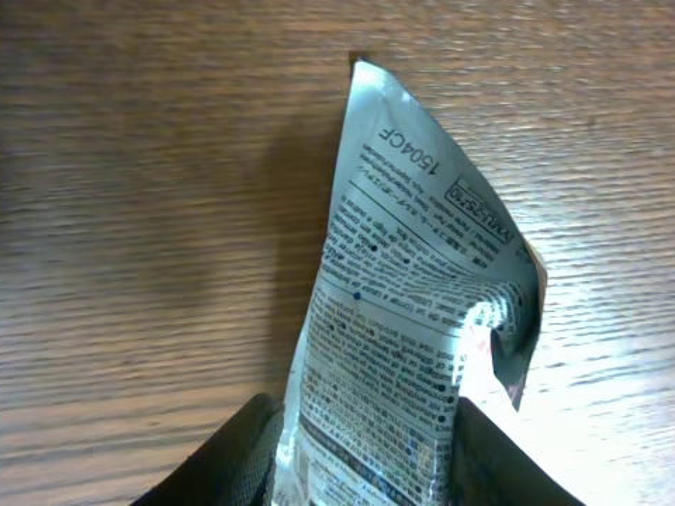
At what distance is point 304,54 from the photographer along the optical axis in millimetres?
91

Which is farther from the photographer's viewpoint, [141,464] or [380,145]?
[141,464]

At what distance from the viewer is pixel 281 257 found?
0.355 ft

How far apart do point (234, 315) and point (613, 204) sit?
102mm

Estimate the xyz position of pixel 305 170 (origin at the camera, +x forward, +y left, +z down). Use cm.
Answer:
(10.1, 0.7, -1.8)

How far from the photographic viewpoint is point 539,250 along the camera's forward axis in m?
0.12

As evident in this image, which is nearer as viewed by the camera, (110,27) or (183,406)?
(110,27)

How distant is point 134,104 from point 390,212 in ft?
0.18

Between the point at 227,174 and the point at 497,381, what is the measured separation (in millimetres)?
98

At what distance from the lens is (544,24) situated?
0.313 ft

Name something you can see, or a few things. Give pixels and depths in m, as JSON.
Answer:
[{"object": "silver packet", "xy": [405, 253], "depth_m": 0.085}]

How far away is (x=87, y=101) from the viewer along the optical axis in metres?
0.09

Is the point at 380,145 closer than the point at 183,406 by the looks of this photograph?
Yes

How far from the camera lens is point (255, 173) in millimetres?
99

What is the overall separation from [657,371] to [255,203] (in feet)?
0.46

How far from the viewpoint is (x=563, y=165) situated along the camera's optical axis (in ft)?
0.36

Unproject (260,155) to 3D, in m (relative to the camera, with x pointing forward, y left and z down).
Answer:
(0.098, 0.016, -0.021)

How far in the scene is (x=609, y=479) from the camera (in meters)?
0.17
